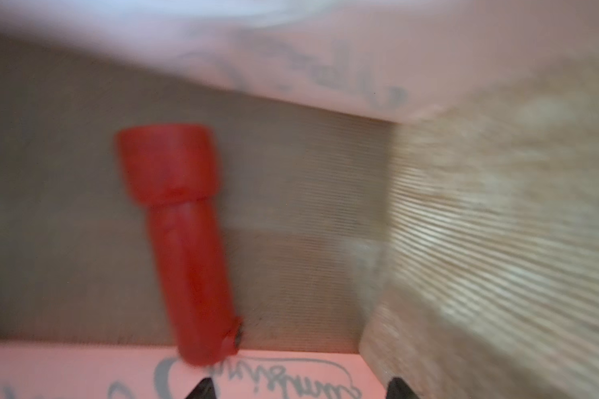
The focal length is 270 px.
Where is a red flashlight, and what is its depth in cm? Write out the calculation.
Location: (167, 154)
Edges: (159, 124), (221, 360)
Apparent size = sqrt((221 - 159)**2 + (360 - 124)**2) = 244 px
Real size ~ 12.7 cm
Distance = focal length * real size / apparent size = 270 * 12.7 / 244 = 14.1 cm
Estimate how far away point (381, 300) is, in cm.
18.5
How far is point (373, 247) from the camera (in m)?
0.190
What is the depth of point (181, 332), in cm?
15.5
